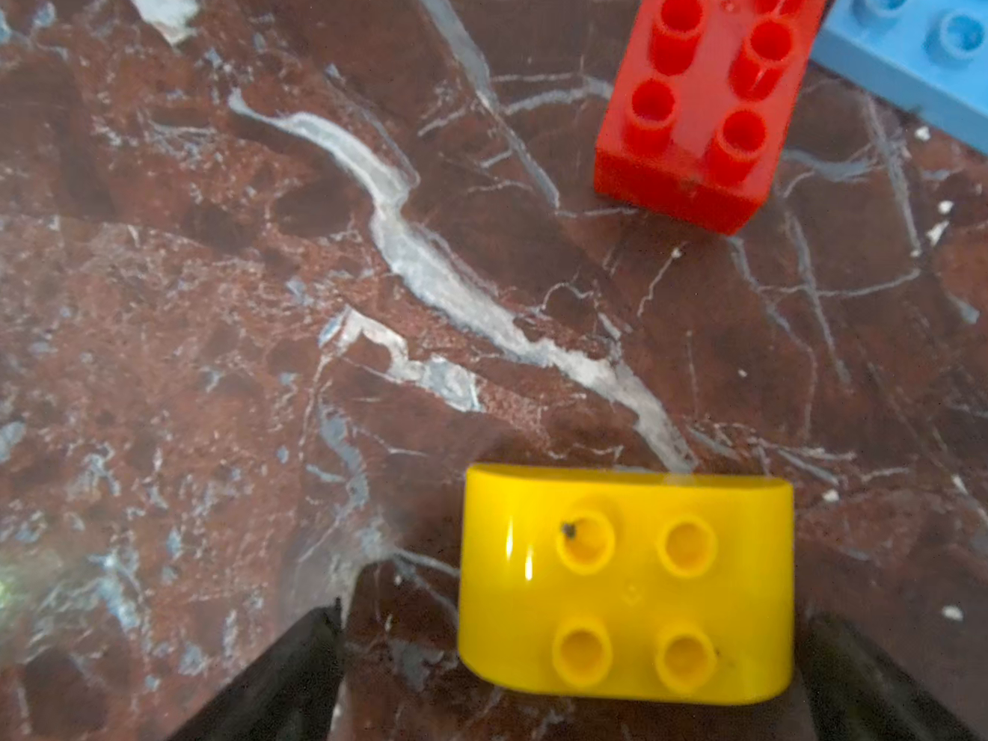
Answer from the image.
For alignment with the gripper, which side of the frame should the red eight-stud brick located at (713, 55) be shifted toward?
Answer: left
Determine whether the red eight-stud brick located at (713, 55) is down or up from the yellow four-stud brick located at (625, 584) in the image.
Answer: up
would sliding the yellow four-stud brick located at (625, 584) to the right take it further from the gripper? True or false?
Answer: true
